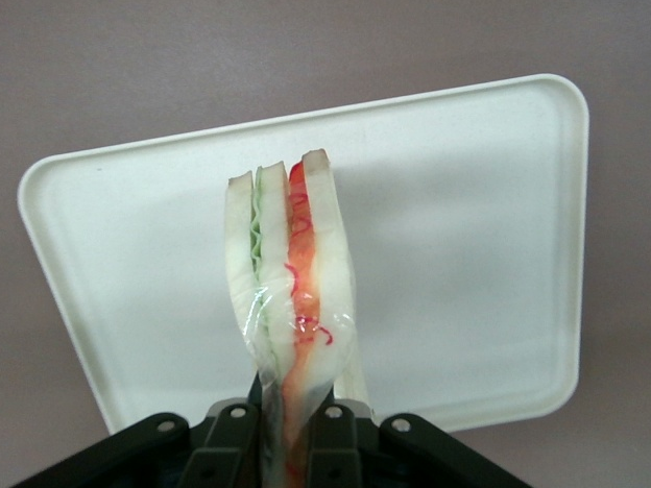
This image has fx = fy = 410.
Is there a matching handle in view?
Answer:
no
Range to pixel 513,225 (millimeters)? Digits only.
Answer:
293
How far would I have to move to get from pixel 81,108 to the tray @ 461,226 in a straight line (millimeters)? Digits only.
Answer:
268
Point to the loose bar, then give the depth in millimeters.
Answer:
not in frame
